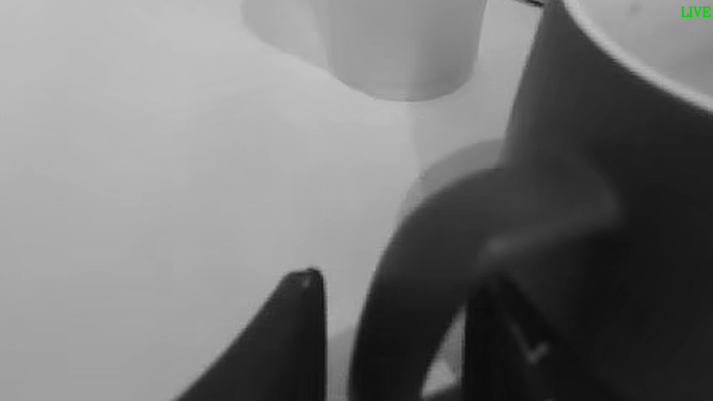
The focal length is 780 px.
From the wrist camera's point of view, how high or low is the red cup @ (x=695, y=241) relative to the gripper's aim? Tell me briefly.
Around 2.4 cm up, I think.

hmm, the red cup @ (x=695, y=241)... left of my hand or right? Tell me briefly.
My answer: right.

